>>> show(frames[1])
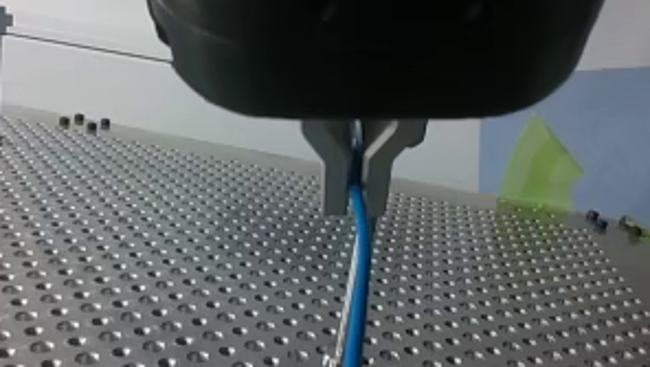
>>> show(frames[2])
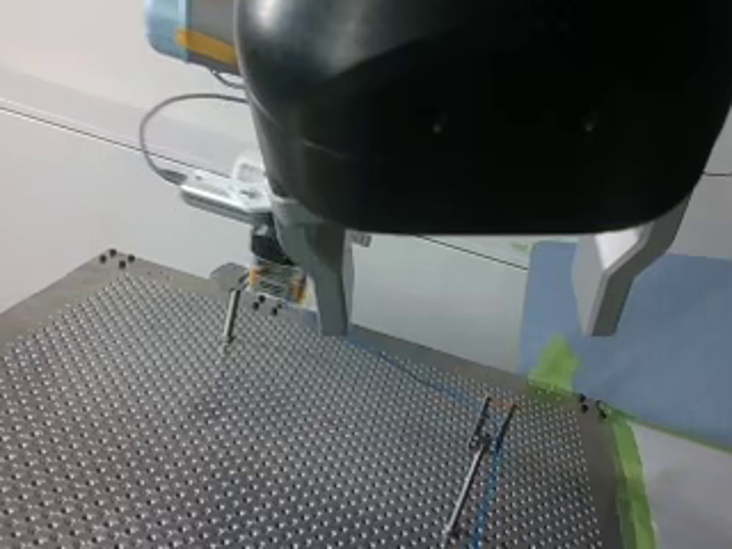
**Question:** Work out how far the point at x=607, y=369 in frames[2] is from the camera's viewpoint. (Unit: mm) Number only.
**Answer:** 1262

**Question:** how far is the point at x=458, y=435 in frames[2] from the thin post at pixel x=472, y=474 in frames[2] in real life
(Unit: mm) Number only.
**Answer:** 192

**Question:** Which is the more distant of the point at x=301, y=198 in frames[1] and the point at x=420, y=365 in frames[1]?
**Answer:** point at x=301, y=198 in frames[1]

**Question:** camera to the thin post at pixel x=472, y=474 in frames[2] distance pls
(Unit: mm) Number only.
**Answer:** 699

